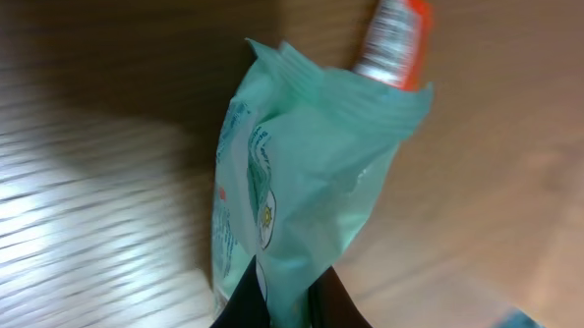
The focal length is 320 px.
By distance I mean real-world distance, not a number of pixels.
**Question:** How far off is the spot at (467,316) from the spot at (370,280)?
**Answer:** About 22.3 centimetres

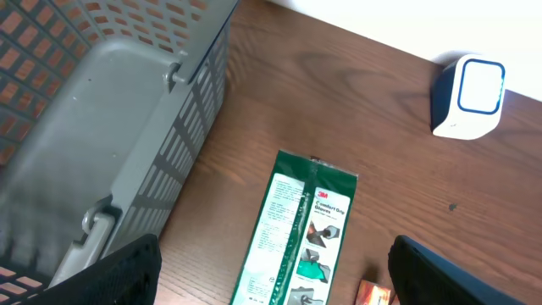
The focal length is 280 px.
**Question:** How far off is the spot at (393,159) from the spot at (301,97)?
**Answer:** About 19.3 centimetres

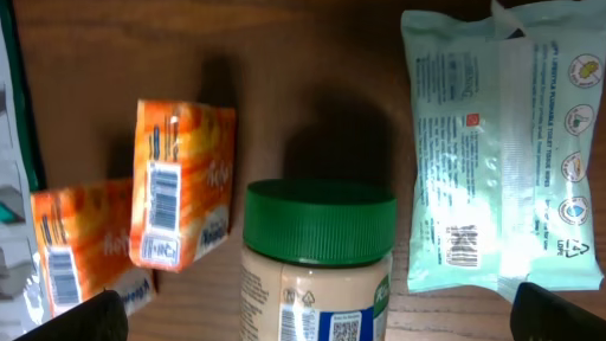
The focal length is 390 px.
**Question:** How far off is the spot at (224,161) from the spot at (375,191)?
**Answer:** About 7.5 centimetres

